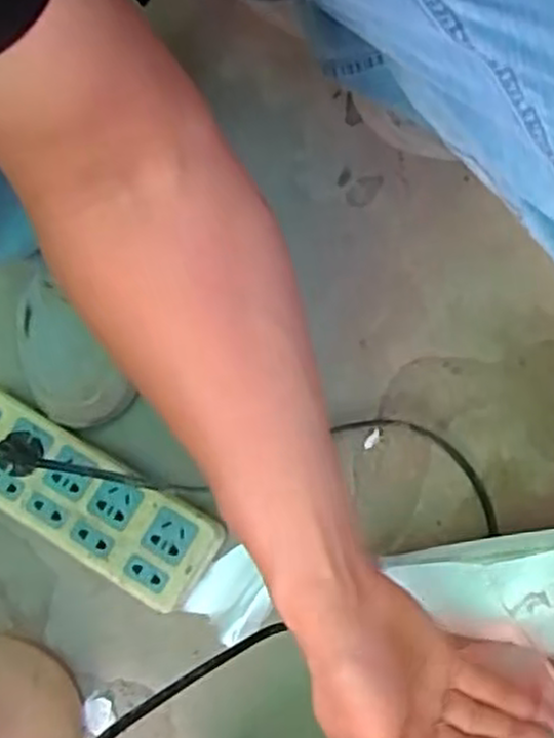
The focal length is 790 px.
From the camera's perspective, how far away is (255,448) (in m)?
0.386

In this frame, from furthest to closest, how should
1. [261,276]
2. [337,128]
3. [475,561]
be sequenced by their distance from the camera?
[337,128] > [475,561] > [261,276]

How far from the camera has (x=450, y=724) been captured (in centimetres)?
43.5

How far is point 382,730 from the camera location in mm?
386

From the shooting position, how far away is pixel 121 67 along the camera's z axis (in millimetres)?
310

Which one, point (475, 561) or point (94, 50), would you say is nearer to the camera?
point (94, 50)

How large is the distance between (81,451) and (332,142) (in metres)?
0.336

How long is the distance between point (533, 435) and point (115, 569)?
339 millimetres

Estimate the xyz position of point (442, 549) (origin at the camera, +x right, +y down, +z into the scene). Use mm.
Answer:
(121, 133, 561)

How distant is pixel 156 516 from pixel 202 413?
0.237 m

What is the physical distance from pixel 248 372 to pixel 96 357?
27.4 centimetres

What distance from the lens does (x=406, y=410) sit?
0.637 m

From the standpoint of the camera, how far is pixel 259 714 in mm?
618

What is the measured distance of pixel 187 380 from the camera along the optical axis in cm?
37.4

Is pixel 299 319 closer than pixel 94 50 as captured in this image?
No

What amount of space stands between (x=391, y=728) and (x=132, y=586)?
25.6 cm

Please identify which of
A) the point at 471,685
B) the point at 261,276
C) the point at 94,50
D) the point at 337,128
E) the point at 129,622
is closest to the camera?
the point at 94,50

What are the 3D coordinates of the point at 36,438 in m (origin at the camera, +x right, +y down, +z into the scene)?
(-0.183, 0.055, 0.616)

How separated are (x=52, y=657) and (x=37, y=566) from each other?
73 millimetres

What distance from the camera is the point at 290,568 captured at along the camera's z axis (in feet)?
1.285

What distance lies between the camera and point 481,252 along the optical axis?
2.161 ft

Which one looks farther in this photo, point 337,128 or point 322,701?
point 337,128

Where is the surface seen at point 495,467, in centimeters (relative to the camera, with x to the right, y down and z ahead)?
(17.3, 8.0, 61.4)
